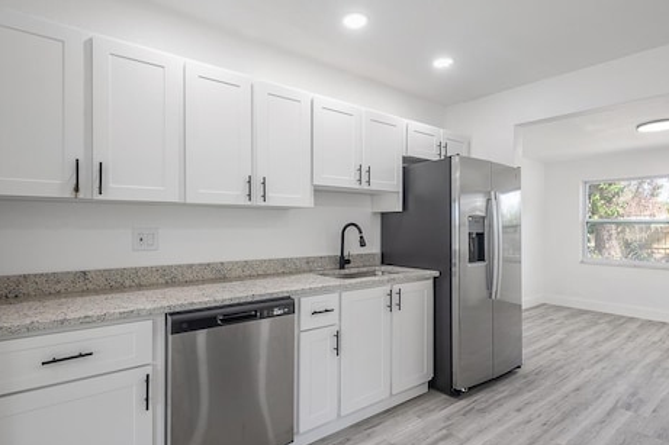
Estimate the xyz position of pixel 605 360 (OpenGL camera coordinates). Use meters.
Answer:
(2.72, -1.38, -3.66)

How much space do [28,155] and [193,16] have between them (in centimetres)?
140

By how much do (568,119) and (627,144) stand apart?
2.24 metres

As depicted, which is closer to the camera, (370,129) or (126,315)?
(126,315)

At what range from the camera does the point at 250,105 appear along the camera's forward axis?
2.40 m

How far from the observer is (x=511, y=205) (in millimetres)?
3268

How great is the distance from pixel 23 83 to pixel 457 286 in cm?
281

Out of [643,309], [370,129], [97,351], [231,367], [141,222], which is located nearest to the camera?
[97,351]

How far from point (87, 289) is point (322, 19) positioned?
2178mm

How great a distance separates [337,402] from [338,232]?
4.54ft

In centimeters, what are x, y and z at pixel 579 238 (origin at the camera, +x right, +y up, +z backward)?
(401, -27, -600)

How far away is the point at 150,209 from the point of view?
7.68ft

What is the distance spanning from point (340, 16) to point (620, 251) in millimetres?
5747

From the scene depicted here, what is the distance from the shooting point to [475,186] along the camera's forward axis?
296 cm

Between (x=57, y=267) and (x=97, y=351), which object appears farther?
(x=57, y=267)

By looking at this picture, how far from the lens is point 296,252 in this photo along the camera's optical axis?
3.00 meters

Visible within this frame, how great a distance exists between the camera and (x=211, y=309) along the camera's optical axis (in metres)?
1.86

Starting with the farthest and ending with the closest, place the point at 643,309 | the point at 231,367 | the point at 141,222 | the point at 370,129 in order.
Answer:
1. the point at 643,309
2. the point at 370,129
3. the point at 141,222
4. the point at 231,367

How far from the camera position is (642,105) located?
10.7 feet

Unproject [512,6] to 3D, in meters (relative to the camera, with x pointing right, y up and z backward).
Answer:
(1.11, 1.34, -2.32)

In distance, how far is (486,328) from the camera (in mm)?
3037

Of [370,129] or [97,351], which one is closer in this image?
[97,351]

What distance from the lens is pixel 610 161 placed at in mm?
5680
